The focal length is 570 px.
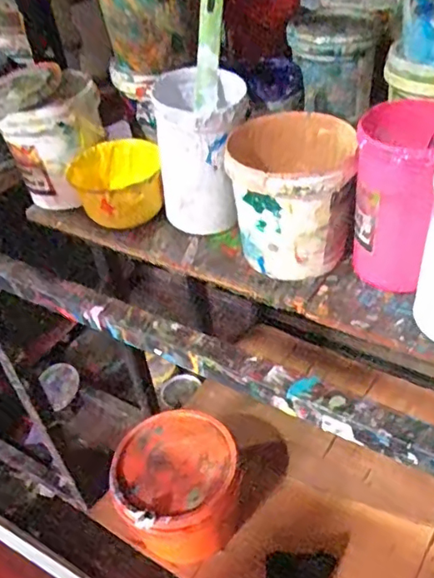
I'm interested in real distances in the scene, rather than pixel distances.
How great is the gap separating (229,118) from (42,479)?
90.7cm

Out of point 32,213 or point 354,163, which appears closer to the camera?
point 354,163

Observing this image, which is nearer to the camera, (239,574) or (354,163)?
(354,163)

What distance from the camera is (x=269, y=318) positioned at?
0.541 m

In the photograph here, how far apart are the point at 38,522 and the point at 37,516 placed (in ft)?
0.042

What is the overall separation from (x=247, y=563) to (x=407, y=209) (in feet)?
2.411

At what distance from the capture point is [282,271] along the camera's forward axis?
0.559m

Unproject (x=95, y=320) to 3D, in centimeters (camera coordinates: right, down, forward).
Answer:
(-12.3, 3.2, 58.2)

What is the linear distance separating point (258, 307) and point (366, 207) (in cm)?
14.0

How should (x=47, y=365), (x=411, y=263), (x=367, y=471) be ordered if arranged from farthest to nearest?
(x=47, y=365), (x=367, y=471), (x=411, y=263)

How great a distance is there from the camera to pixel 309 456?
3.551ft

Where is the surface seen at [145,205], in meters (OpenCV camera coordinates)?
(-0.078, -0.091, 0.628)

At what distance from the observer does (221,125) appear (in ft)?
1.775

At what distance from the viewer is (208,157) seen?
1.843ft

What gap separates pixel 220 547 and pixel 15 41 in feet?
2.771

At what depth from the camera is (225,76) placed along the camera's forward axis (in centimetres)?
58.7

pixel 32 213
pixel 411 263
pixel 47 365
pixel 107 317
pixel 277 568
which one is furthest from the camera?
pixel 47 365

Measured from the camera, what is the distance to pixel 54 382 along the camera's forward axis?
132.0cm

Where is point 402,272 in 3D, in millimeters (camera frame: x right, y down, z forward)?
(167, -15, 501)

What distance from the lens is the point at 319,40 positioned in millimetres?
731

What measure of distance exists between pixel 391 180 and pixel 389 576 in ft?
2.408

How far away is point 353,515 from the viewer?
3.210 ft

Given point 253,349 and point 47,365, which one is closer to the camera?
point 253,349
